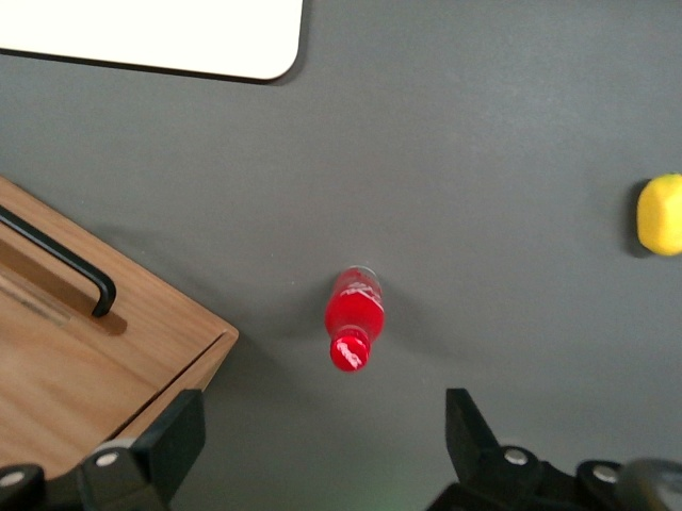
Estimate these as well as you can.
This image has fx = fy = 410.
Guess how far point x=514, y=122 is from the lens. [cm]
Maybe 43.0 cm.
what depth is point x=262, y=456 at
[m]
That's 0.509 m.
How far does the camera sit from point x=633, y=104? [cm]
Looks like 42.4 cm.
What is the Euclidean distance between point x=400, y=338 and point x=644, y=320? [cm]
Around 27.8 cm.
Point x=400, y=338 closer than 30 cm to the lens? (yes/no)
no
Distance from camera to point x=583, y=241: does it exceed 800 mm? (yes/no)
no
